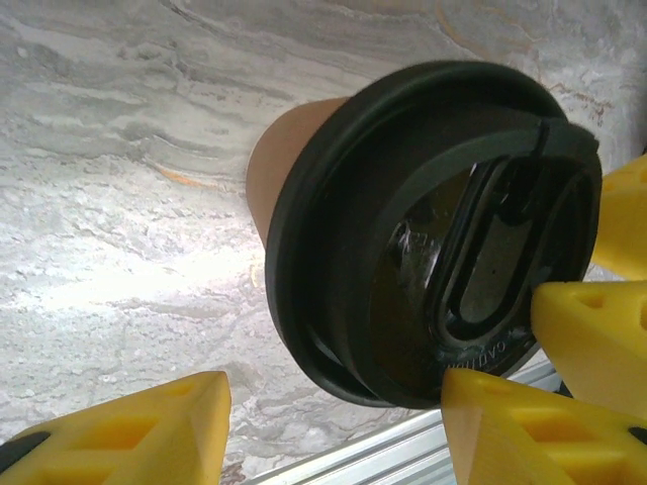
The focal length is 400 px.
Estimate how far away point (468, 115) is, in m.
0.076
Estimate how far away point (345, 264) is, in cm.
7.4
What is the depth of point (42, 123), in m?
0.129
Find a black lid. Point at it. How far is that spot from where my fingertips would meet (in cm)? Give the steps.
Where the fingertips would meet: at (334, 392), depth ≈ 9.3 cm
Black lid: at (443, 196), depth ≈ 7.6 cm
Forward = object depth − fingertip depth = 7.6 − 9.3 = -1.7 cm
Right of the fingertips ≈ 2.1 cm
Down from the fingertips ≈ -4.4 cm
Total distance = √(forward² + right² + down²) = √((-1.7)² + 2.1² + (-4.4)²) = 5.2 cm
